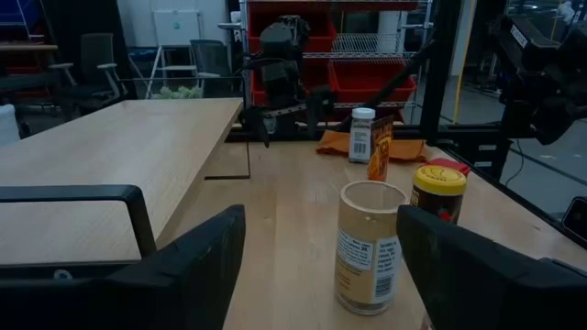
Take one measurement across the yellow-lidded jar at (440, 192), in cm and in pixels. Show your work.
Real size: about 4.5 cm
Edges: (414, 186), (461, 197)
Apparent size = sqrt((461 - 414)^2 + (197 - 186)^2) = 48 px
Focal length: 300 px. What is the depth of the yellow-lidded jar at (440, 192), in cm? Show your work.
Distance from the camera = focal length * real size / apparent size = 300 * 4.5 / 48 = 28.1 cm
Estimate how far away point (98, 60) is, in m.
3.342
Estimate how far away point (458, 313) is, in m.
0.074
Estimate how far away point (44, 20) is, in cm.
337.7
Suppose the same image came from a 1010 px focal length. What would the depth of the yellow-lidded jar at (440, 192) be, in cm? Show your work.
Distance from the camera = focal length * real size / apparent size = 1010 * 4.5 / 48 = 94.7 cm
